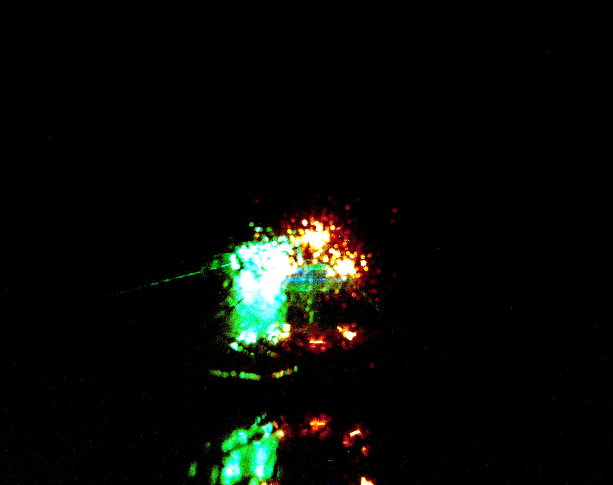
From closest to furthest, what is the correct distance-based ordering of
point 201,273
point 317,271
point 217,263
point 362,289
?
point 317,271 → point 362,289 → point 201,273 → point 217,263

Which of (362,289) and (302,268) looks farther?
(362,289)

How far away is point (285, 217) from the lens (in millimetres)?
5539

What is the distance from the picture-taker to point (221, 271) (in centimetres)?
1168

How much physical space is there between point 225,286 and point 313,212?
4598mm

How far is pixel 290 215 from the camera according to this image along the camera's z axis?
17.8 ft

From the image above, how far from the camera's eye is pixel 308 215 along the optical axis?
5.48 m

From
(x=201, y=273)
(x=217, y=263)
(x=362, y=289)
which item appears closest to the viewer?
(x=362, y=289)

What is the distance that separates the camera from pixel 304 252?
540 centimetres

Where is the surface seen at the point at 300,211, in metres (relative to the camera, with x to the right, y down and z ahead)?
(-0.25, -0.68, 5.40)

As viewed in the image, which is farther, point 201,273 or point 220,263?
point 220,263

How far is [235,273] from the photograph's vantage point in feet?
36.0

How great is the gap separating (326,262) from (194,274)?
8145 mm

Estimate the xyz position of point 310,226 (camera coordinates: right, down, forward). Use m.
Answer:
(-0.01, -0.35, 5.44)

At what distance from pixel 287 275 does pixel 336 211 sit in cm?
186

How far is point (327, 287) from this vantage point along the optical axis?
5.34 metres

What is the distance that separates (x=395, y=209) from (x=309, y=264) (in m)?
22.0

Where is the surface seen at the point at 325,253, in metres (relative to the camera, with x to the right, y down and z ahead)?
(0.34, 0.27, 5.37)

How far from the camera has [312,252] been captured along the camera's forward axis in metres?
5.44

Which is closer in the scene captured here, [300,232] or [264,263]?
[300,232]

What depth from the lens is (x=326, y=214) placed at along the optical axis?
17.8 feet

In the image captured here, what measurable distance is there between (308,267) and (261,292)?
2.44m

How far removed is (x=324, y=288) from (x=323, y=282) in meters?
0.16
